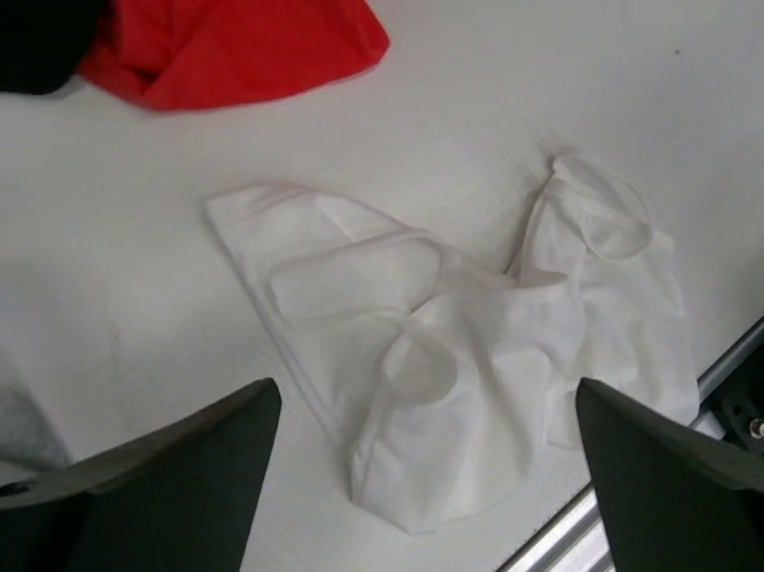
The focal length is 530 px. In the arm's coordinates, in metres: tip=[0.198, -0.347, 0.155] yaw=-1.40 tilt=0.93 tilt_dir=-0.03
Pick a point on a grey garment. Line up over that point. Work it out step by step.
Grey garment: at (31, 449)
Spot straight below the gripper: (364, 365)
Error right in the image ≈ -0.150 m
Error up in the image ≈ -0.033 m
Image right, in the arm's axes = (cos(yaw), sin(yaw)) = (cos(-1.40), sin(-1.40)) = (0.170, -0.985)
Image up, in the arm's axes = (-sin(yaw), cos(yaw)) = (0.985, 0.170)
Move = error right * image right + error up * image up = -0.150 * (0.170, -0.985) + (-0.033) * (0.985, 0.170) = (-0.058, 0.142) m
New position = tip + move = (0.198, -0.347) + (-0.058, 0.142) = (0.140, -0.205) m
Length of the move = sqrt((-0.058)^2 + 0.142^2) = 0.153 m
Already lined up (within 0.02 m)? 0.153 >= 0.02, so no
